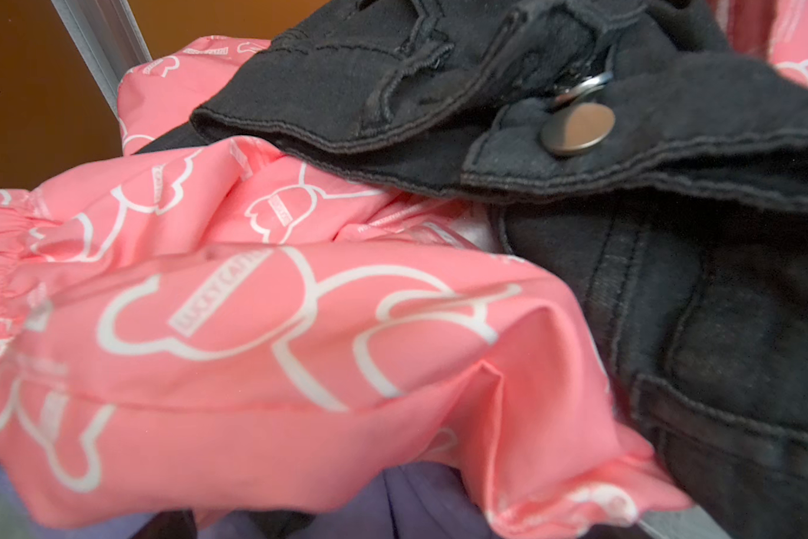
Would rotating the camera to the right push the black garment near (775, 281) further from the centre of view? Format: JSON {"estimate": "no"}
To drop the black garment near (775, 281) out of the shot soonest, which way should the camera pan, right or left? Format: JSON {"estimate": "left"}
